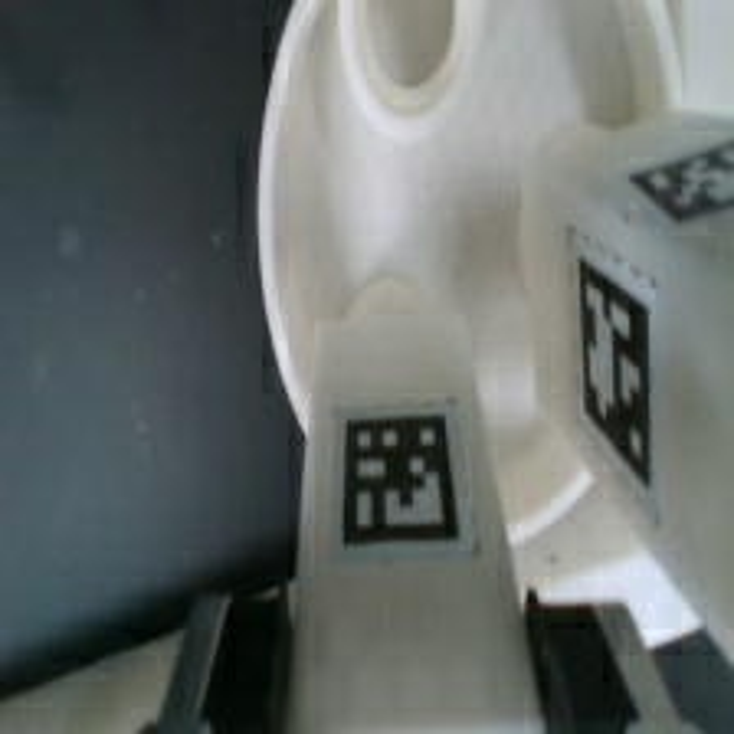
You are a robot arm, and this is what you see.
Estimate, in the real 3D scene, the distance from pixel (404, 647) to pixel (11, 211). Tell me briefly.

About 15.6 centimeters, straight-line.

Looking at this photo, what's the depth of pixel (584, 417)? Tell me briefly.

Approximately 11.3 centimeters.

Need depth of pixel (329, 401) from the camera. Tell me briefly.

Pixel (329, 401) sits about 9.3 centimeters away.

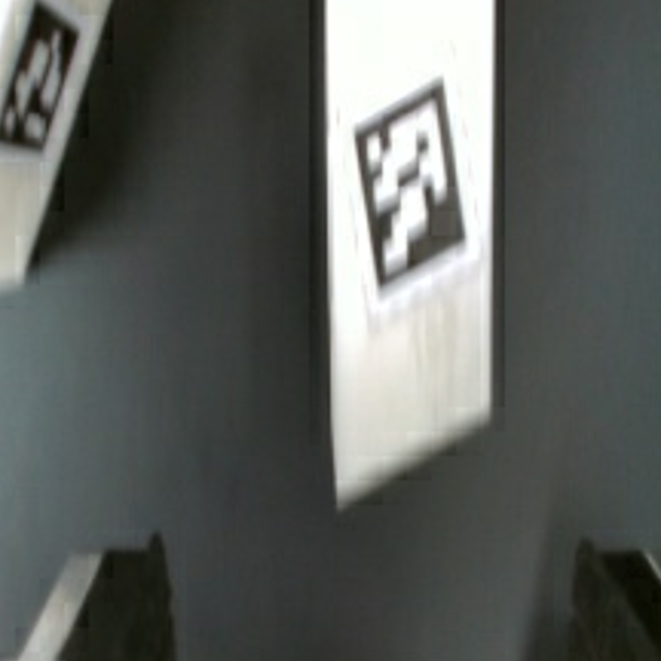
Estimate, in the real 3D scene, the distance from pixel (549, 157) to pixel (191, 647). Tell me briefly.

About 13.1 centimeters, straight-line.

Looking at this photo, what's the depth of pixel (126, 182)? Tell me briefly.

Approximately 13.4 centimeters.

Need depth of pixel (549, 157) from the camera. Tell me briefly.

Pixel (549, 157) sits about 13.7 centimeters away.

